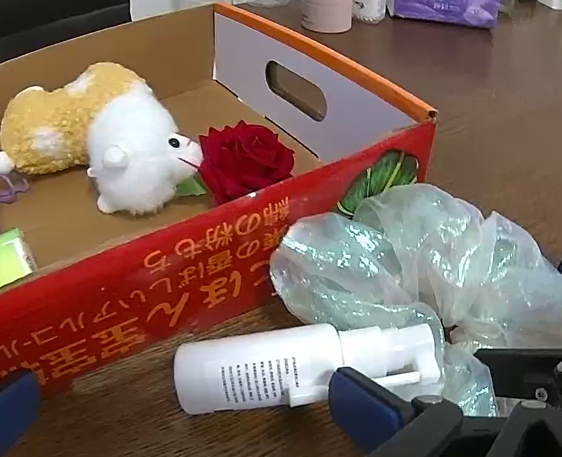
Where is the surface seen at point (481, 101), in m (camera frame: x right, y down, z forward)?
(0.177, -0.109, 0.380)

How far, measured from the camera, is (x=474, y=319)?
0.571ft

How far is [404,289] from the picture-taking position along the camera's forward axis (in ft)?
0.59

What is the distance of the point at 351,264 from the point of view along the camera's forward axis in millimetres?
180

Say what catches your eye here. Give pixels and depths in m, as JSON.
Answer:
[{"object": "white spray bottle", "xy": [273, 376], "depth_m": 0.160}, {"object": "plush toy", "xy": [113, 146], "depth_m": 0.234}, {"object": "red cardboard box", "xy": [126, 287], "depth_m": 0.160}]

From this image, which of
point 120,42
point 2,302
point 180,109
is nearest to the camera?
point 2,302

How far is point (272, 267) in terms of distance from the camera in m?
0.18

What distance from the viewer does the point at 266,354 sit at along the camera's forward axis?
0.538 ft

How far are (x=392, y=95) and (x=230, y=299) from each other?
4.98 inches

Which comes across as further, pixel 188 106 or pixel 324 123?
pixel 188 106

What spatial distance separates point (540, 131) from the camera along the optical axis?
0.35 m

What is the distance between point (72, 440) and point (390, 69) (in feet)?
1.28

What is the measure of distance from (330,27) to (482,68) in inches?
6.50

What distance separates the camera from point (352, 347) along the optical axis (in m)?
0.16

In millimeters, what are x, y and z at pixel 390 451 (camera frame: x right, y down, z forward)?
(21, 39, 78)

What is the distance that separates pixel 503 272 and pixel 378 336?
2.45 inches

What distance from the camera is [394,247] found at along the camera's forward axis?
18.7cm

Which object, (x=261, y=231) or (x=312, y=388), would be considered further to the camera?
(x=261, y=231)
